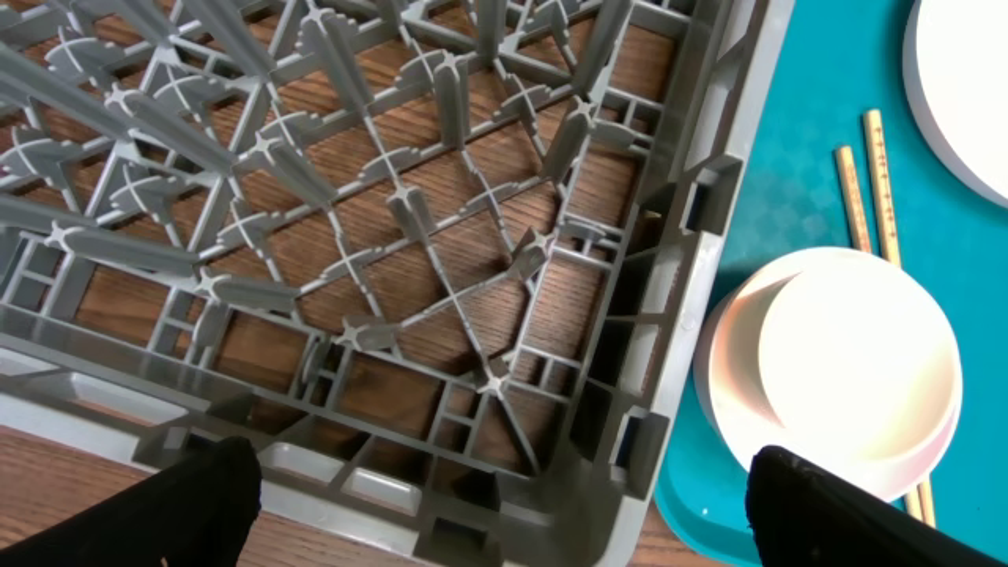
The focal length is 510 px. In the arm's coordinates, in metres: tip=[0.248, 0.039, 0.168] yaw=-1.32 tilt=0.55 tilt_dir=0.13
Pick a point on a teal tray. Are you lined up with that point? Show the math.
Teal tray: at (838, 79)
Going straight down, the gripper lands at: (479, 383)
Offset right in the picture ≈ 0.204 m
Offset up in the picture ≈ 0.172 m
Picture right, in the arm's axes = (cos(yaw), sin(yaw)) = (cos(-1.32), sin(-1.32)) = (0.248, -0.969)
Picture up, in the arm's axes = (-sin(yaw), cos(yaw)) = (0.969, 0.248)
Move = offset right × picture right + offset up × picture up = 0.204 × (0.248, -0.969) + 0.172 × (0.969, 0.248) = (0.217, -0.155) m
Goal = tip + move = (0.248, 0.039) + (0.217, -0.155) = (0.465, -0.116) m
Distance to move = √(0.217² + (-0.155)²) = 0.267 m
Lined up (within 0.02 m)? 0.267 ≥ 0.02, so no
